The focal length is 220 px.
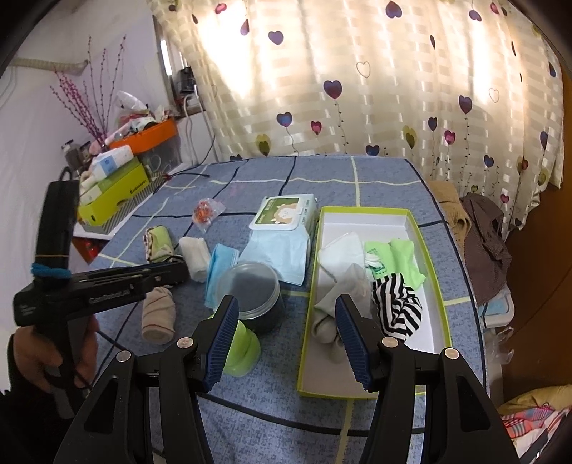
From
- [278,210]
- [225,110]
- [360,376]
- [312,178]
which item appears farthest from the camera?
[225,110]

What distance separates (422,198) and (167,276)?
1.478 feet

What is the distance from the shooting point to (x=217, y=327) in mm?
87

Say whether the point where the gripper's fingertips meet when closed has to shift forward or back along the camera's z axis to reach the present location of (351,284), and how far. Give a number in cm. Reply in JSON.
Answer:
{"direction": "forward", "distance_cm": 7.9}

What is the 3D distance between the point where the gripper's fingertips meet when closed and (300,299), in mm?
146

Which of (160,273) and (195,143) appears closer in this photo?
(160,273)

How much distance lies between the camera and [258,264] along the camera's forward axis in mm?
247

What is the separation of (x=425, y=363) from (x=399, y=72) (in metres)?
0.704

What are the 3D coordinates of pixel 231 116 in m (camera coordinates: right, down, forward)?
(-0.175, -0.414, 0.624)

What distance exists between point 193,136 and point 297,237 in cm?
77.3

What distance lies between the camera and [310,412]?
16.5cm

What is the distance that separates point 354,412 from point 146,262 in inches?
16.38

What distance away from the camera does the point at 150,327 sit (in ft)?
0.704

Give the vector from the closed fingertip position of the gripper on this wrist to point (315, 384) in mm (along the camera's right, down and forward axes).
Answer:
(29, 105, 56)

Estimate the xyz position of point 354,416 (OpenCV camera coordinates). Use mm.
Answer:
(67, 167, 154)

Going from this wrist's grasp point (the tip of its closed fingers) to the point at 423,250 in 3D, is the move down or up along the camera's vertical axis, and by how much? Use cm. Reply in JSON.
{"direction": "up", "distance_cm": 2.6}

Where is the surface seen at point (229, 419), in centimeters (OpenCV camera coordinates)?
(-5.7, 18.2, 16.6)

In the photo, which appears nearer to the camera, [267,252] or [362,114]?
[267,252]

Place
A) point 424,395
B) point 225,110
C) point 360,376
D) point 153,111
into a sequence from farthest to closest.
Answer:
point 153,111, point 225,110, point 424,395, point 360,376

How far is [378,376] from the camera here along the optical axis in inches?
2.45

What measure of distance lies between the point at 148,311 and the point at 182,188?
462 mm

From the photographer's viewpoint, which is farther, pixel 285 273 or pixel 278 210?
pixel 278 210

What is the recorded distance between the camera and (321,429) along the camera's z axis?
0.149 m

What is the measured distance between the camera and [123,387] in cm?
4.5

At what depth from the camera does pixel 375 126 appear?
56.4cm

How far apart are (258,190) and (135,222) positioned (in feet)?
1.151

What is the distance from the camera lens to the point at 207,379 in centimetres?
6.3
